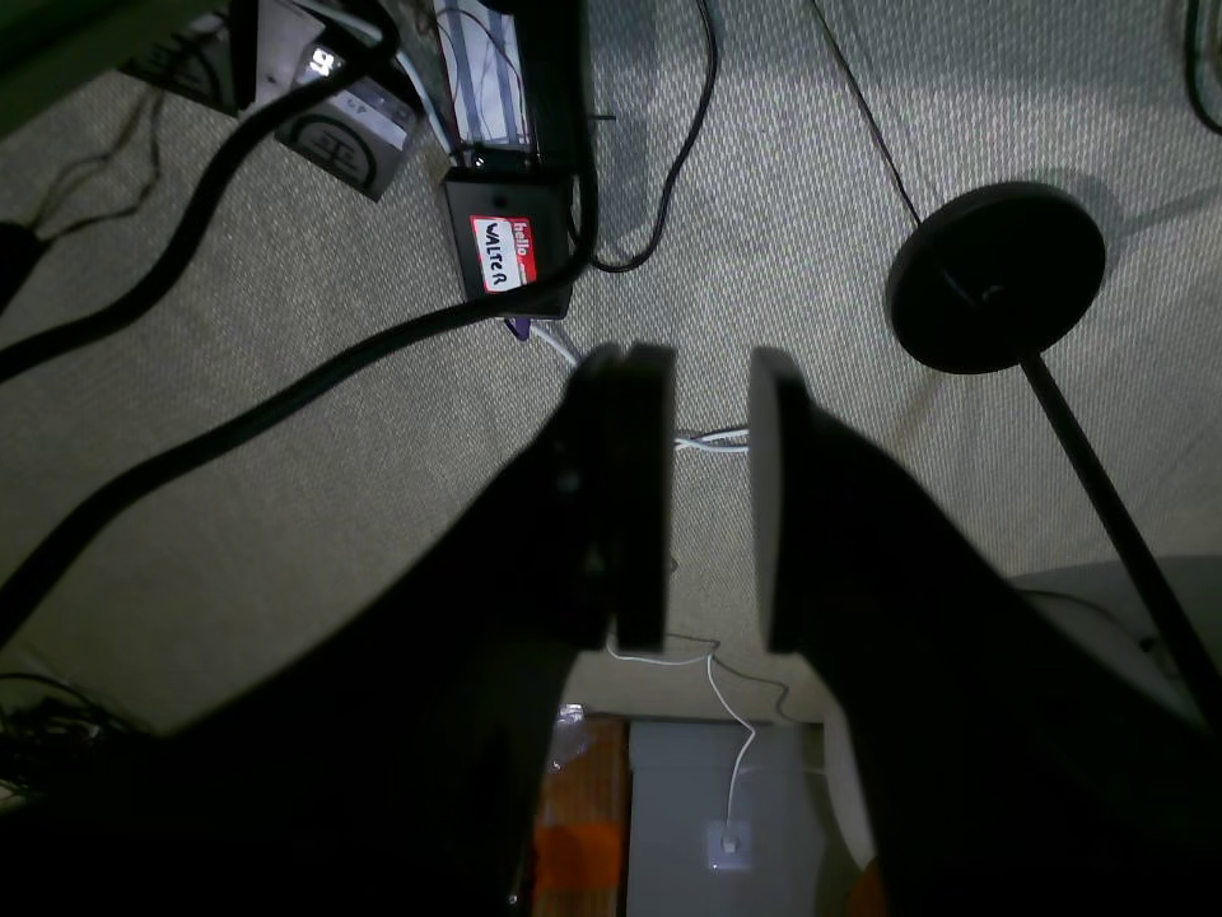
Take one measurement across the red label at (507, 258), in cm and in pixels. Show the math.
Actual size: about 6.4 cm
Edges: (499, 216), (514, 288)
Apparent size = sqrt((514 - 499)^2 + (288 - 216)^2) = 74 px
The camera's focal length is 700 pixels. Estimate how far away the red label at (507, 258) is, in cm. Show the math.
Distance = focal length * actual size / apparent size = 700 * 6.4 / 74 = 60.5 cm
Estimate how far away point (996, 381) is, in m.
0.828
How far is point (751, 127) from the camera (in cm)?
62.7
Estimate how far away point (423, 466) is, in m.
0.920
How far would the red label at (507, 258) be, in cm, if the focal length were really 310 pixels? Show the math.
Distance = focal length * actual size / apparent size = 310 * 6.4 / 74 = 26.8 cm
